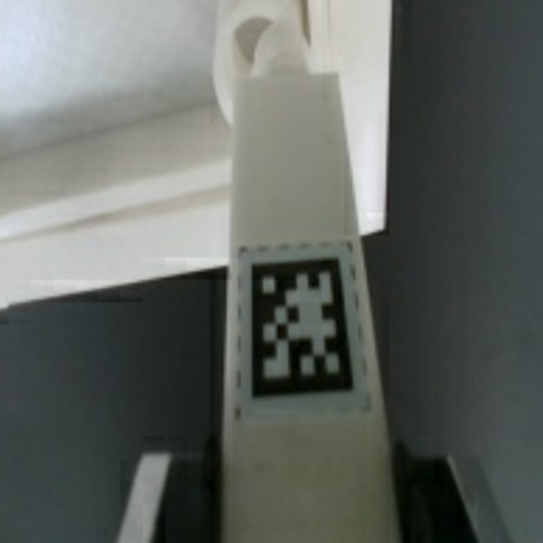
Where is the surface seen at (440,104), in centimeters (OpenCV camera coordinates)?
(7.6, -4.2, 19.7)

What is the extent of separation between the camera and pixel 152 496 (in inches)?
2.94

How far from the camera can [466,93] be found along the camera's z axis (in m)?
0.195

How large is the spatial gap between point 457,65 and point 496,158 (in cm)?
3.8

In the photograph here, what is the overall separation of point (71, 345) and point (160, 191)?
118 millimetres

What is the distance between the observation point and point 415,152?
8.17 inches

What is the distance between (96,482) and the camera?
1.056 feet

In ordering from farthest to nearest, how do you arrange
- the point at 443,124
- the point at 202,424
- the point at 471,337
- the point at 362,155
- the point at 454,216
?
the point at 202,424
the point at 471,337
the point at 454,216
the point at 443,124
the point at 362,155

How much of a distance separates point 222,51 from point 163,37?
46 millimetres

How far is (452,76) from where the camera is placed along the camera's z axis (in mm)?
191

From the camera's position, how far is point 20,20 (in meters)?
0.181

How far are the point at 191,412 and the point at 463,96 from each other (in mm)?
191

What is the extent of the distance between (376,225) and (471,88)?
5.6cm

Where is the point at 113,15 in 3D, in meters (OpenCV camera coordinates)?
(-0.064, -0.058, 0.180)

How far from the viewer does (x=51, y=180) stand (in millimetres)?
191

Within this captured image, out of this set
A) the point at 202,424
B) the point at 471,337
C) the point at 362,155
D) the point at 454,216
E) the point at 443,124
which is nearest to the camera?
the point at 362,155

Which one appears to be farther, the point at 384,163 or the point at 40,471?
the point at 40,471

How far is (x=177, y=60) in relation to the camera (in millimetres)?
187

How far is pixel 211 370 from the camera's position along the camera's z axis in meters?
0.272

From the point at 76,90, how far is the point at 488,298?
0.717ft

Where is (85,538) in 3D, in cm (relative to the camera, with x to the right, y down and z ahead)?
(-14.5, 11.7, 35.3)

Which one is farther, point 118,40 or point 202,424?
point 202,424
